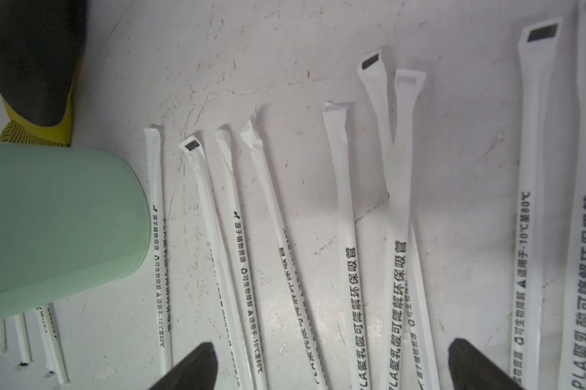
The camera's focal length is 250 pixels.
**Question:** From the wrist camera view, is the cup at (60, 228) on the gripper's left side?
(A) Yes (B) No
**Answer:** A

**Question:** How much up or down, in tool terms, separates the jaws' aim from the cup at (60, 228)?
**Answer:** Up by 1.4cm.

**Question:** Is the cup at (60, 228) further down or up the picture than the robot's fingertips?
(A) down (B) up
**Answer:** B

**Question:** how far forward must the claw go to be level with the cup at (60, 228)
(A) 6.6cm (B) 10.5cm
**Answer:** A

